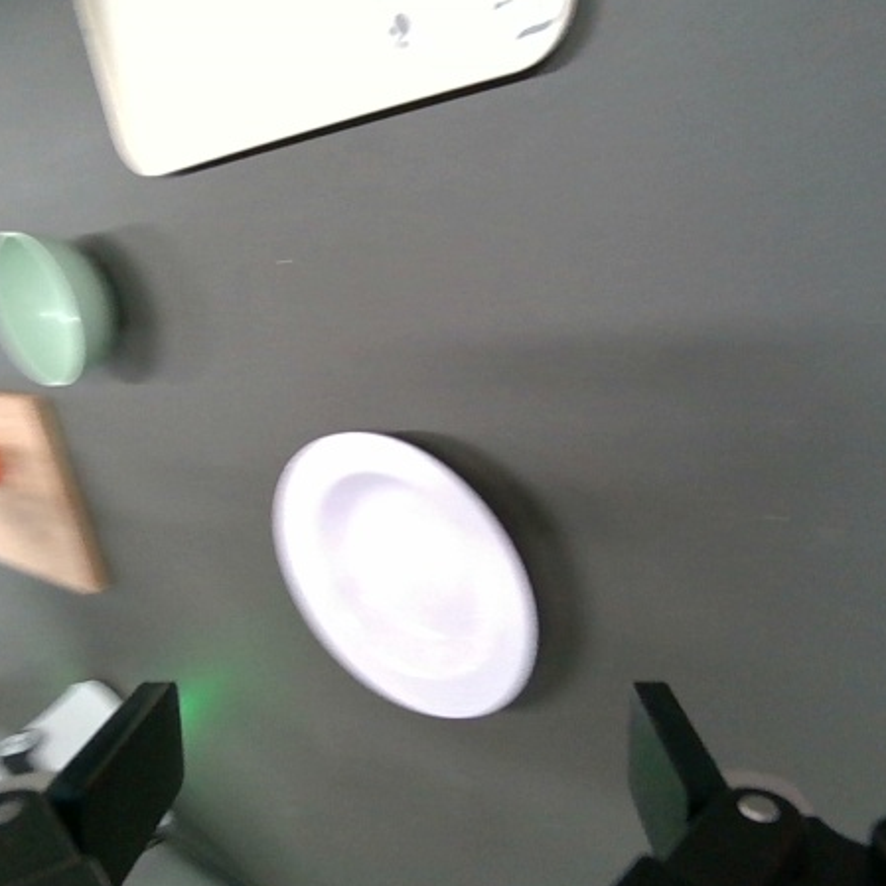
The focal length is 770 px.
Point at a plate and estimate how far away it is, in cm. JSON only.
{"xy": [407, 575], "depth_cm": 55.7}
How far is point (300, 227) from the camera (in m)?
0.513
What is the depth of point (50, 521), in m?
0.884
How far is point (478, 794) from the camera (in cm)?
61.0
